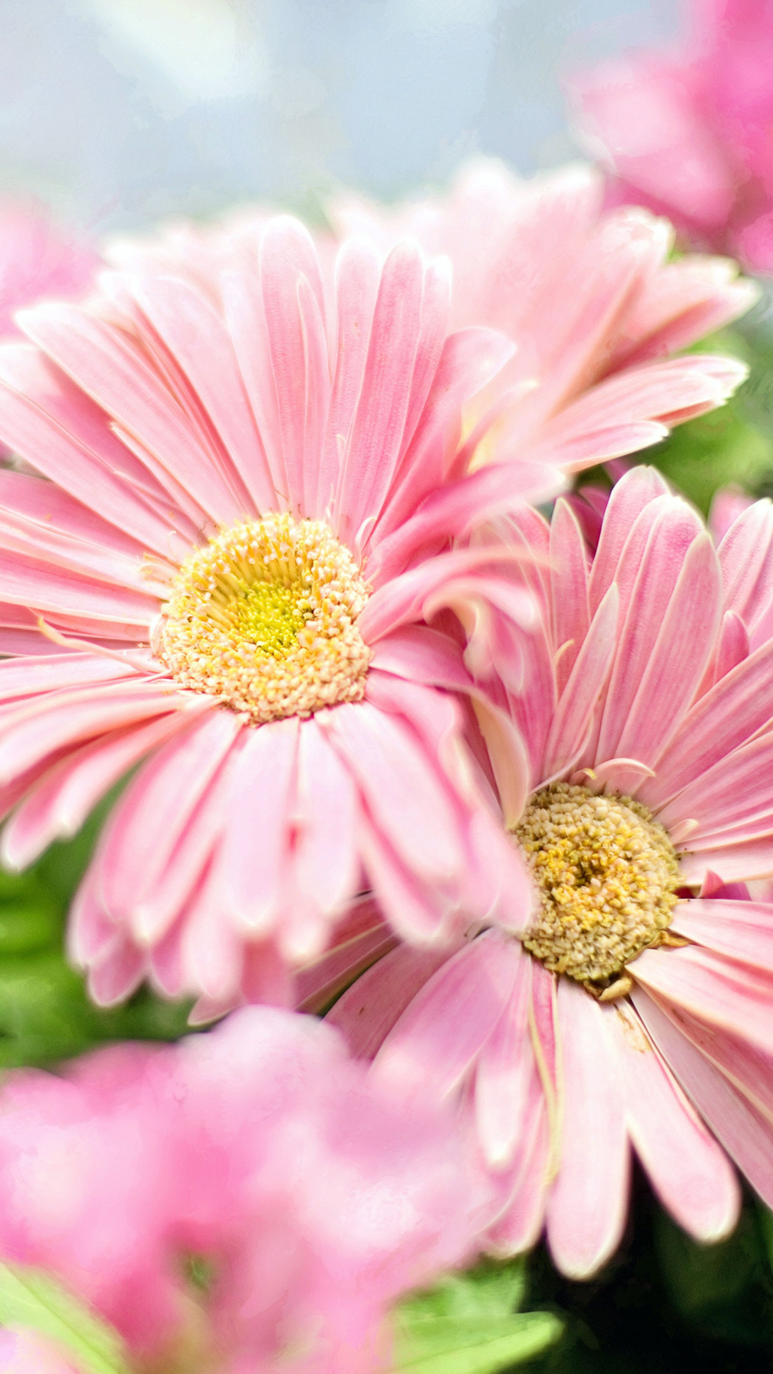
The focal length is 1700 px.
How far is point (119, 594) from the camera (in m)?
0.24
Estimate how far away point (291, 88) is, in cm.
27.3
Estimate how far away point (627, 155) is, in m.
0.25
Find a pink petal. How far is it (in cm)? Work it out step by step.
Pixel: (381, 392)
Edges: (354, 537), (409, 243)
Span in the image = sqrt((409 - 354)^2 + (537 - 243)^2) = 299 px
Actual span ≈ 3.7 cm
Distance from the camera = focal length * actual span / span in the image = 1700 * 3.7 / 299 = 21.0 cm
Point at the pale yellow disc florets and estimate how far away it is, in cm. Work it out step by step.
Pixel: (267, 620)
Edges: (165, 609), (358, 631)
Span in the image = sqrt((358 - 165)^2 + (631 - 609)^2) = 194 px
Actual span ≈ 2.7 cm
Distance from the camera = focal length * actual span / span in the image = 1700 * 2.7 / 194 = 23.7 cm
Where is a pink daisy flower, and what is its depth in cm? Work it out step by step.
Pixel: (574, 308)
Edges: (343, 196), (702, 411)
Span in the image = sqrt((702 - 343)^2 + (411 - 196)^2) = 418 px
Actual span ≈ 5.4 cm
Distance from the camera = focal length * actual span / span in the image = 1700 * 5.4 / 418 = 22.0 cm
